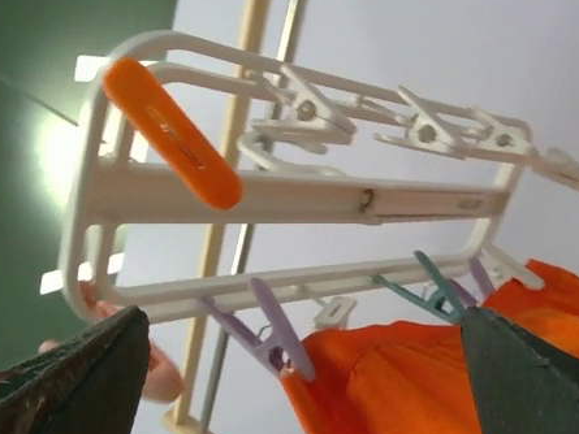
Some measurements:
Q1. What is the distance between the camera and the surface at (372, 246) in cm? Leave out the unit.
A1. 68.5

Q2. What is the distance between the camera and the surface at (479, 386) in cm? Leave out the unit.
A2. 13.0

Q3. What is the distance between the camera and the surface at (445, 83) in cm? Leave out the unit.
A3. 62.7

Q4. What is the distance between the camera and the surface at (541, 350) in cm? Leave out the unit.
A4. 10.4

